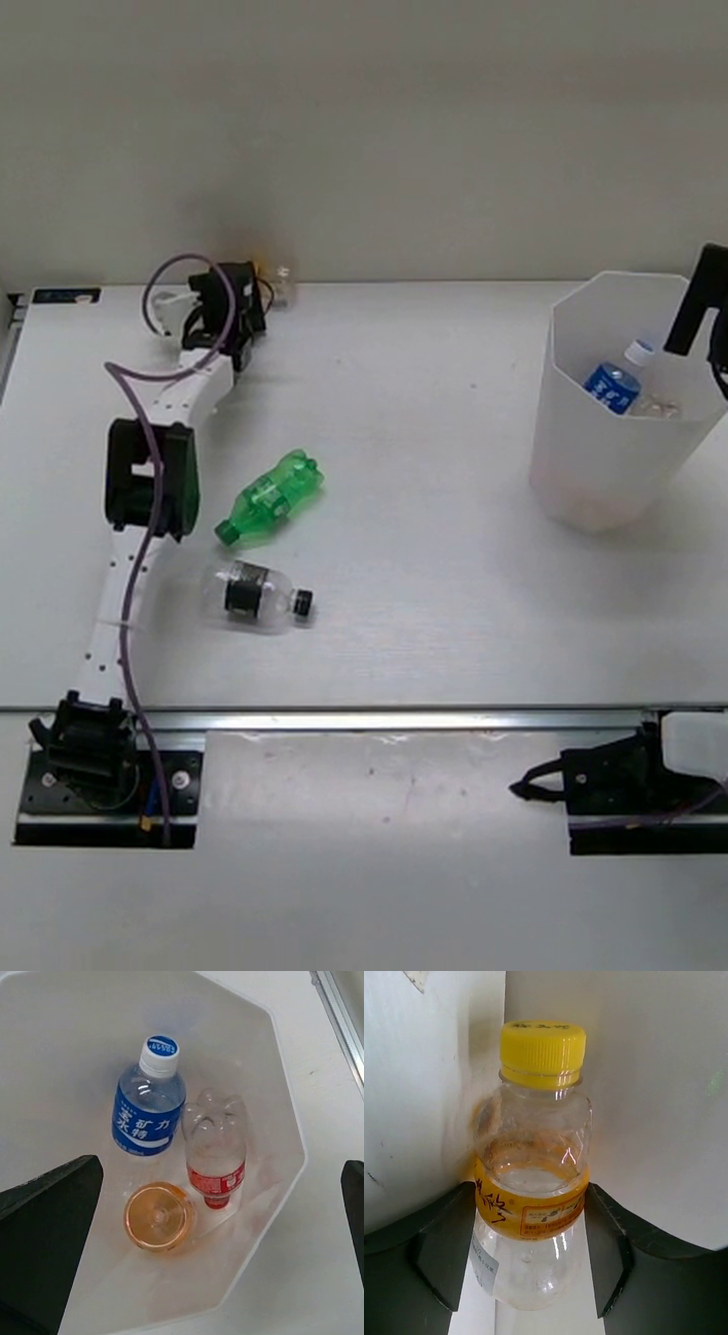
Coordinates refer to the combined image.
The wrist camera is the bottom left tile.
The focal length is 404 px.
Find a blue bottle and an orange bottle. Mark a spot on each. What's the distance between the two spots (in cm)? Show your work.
Blue bottle: at (148, 1104), depth ≈ 33.3 cm
Orange bottle: at (158, 1216), depth ≈ 38.4 cm
Gap across the image ≈ 10.5 cm
Depth gap = 38.4 - 33.3 = 5.1 cm
Total distance = √(gap across the image² + depth gap²) = √(10.5² + 5.1²) = 11.7 cm
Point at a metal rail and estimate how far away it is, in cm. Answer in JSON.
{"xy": [352, 1047], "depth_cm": 53.8}
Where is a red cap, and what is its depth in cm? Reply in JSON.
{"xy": [217, 1202], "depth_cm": 45.8}
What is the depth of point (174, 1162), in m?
0.45
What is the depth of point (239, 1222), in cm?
47.1
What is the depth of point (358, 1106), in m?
0.51
